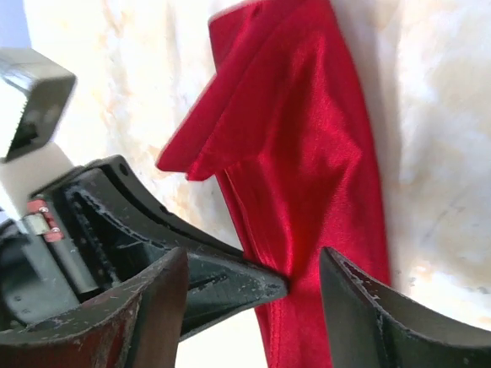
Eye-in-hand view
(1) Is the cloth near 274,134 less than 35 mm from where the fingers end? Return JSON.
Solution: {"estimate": false}
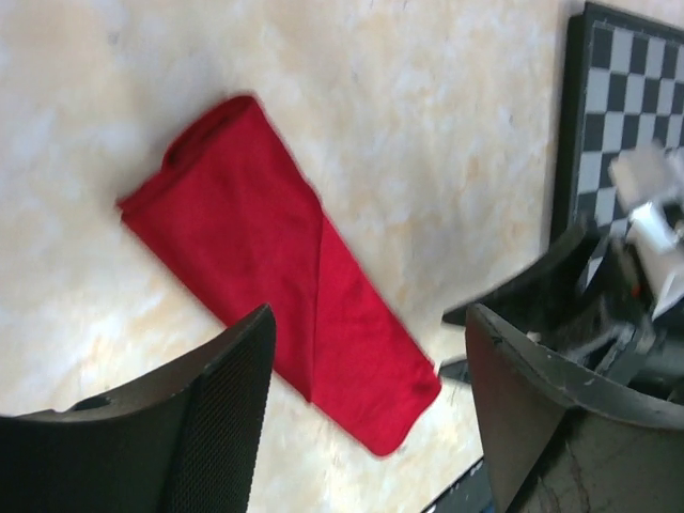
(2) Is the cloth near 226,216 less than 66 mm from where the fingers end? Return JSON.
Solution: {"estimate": false}
